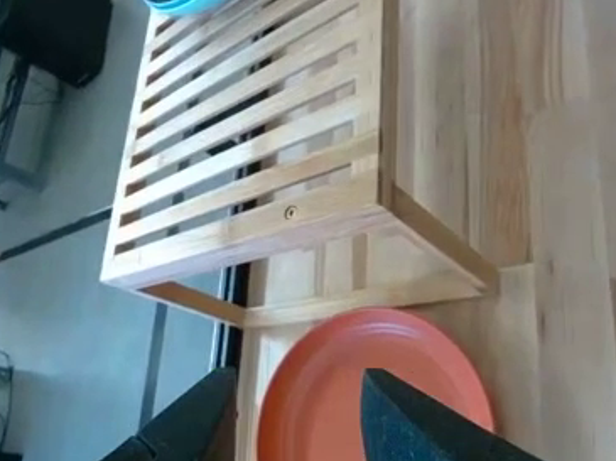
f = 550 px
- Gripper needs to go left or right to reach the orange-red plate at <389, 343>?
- Right.
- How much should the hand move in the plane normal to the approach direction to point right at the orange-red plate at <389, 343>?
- Right 9.2 cm, then down 12.2 cm.
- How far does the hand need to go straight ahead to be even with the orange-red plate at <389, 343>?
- Roughly 29.0 cm.
